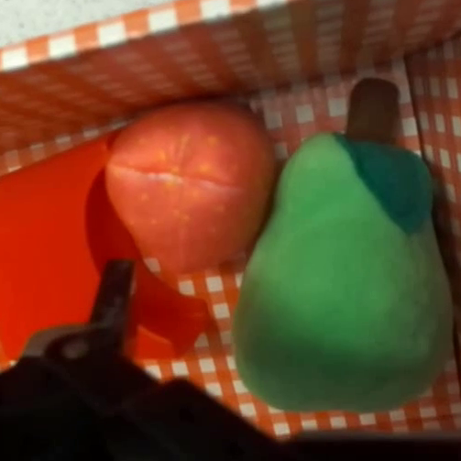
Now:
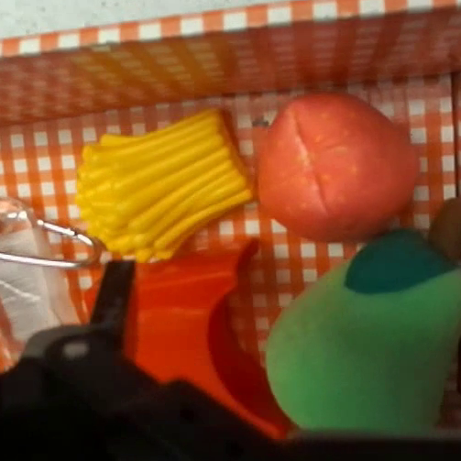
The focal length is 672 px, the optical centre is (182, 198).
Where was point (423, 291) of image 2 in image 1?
moved
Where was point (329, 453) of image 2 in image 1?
on the gripper
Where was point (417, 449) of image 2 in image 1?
on the gripper
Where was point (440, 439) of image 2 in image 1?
on the gripper
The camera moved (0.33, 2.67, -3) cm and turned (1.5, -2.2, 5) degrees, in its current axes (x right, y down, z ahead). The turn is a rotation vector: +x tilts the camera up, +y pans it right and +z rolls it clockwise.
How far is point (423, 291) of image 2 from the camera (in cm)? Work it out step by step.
Same point in image 1: it moved, so can't triangulate
Estimated depth ≈ 18.9 cm
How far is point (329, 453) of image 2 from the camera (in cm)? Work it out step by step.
Same point in image 1: it moves with the camera, so can't triangulate
Estimated depth ≈ 9.1 cm
